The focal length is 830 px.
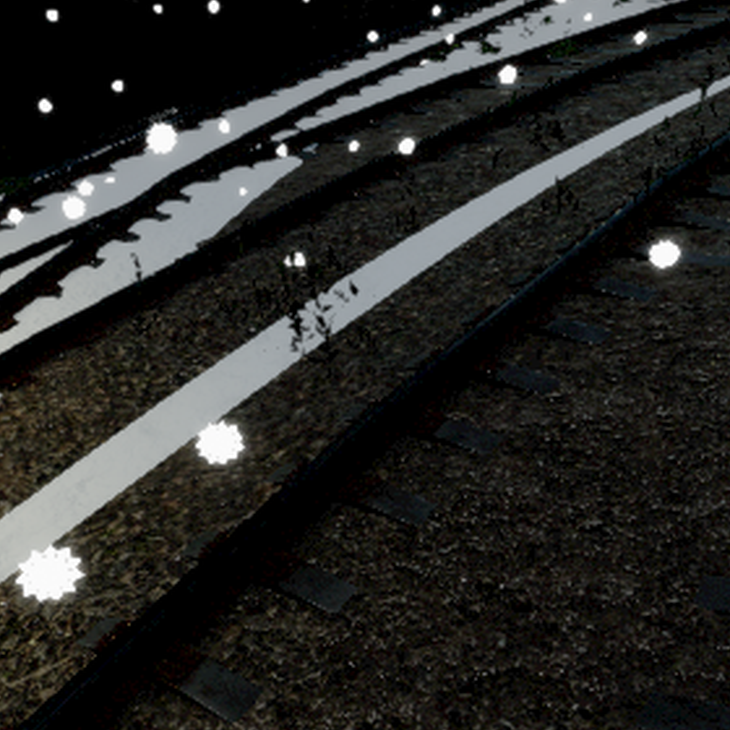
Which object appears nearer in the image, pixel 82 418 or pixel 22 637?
pixel 22 637

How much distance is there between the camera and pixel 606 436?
14.5ft

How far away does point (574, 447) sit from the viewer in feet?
14.2

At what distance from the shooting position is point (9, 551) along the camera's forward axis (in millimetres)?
4002

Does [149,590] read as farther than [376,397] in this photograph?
No

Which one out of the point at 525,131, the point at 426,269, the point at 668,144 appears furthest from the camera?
the point at 525,131

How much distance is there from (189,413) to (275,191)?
195 inches

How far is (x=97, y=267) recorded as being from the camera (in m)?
7.58

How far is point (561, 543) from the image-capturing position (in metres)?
3.65

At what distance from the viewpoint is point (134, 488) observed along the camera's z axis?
4442 millimetres

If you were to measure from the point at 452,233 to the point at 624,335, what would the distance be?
2.87 m

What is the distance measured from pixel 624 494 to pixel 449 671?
1344mm

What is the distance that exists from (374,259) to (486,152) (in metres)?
3.11

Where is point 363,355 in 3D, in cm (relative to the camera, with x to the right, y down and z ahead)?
(-4, -4, 561)

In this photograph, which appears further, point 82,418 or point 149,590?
point 82,418

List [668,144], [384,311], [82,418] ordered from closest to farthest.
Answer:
[82,418] → [384,311] → [668,144]

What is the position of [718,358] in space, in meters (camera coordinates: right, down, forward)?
(1.83, 0.01, 5.06)

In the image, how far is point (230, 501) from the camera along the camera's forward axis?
4070 millimetres

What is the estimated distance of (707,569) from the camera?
3458mm

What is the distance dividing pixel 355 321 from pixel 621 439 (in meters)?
2.43

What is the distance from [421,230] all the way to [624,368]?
3.45 m

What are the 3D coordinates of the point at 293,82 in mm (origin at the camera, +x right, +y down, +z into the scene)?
(-1504, -5291, 16837)

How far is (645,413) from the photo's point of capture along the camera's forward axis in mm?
4584
